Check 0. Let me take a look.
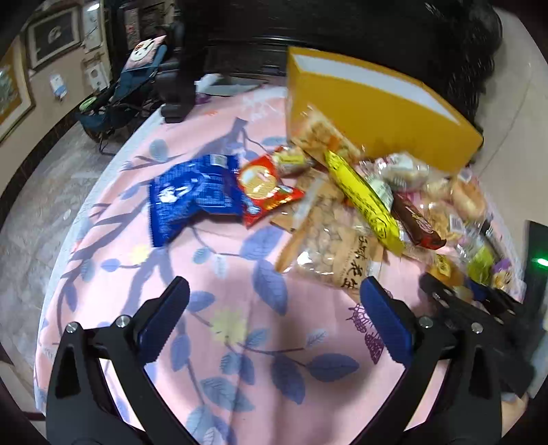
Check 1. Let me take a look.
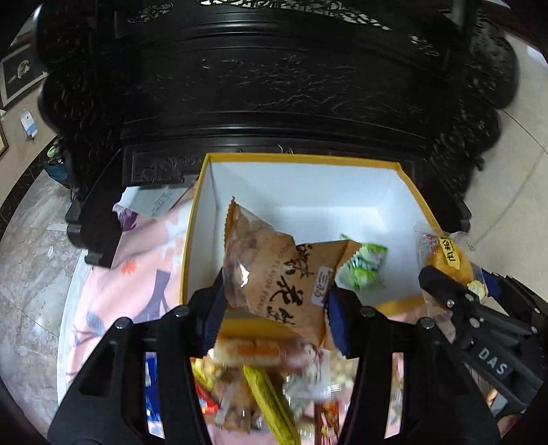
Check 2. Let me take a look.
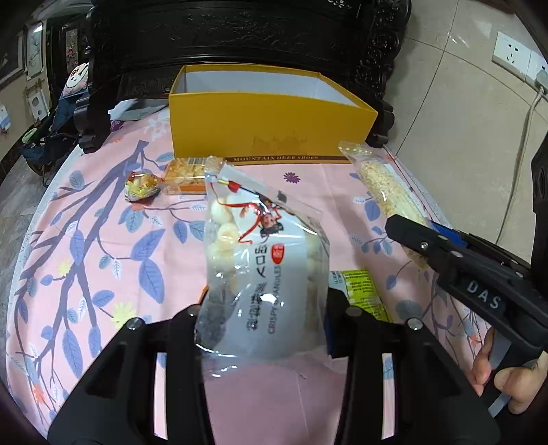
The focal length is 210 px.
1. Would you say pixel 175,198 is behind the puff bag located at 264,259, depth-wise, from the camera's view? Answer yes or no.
yes
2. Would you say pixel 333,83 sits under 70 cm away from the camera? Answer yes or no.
yes
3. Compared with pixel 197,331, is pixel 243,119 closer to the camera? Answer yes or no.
no
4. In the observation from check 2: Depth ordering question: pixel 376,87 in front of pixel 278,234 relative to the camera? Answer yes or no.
no
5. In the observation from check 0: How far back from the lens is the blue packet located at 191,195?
roughly 17.5 cm
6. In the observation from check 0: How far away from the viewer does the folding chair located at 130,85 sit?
roughly 127.9 cm
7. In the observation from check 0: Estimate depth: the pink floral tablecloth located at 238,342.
roughly 14.4 cm
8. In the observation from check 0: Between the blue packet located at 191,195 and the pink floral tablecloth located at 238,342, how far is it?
roughly 13.1 cm
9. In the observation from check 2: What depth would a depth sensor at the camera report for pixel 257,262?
roughly 8.3 cm
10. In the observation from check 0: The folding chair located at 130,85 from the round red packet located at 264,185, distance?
roughly 202.0 cm
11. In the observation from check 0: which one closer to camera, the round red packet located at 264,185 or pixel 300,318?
pixel 300,318
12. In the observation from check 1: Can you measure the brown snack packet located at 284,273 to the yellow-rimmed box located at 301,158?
roughly 22.5 cm
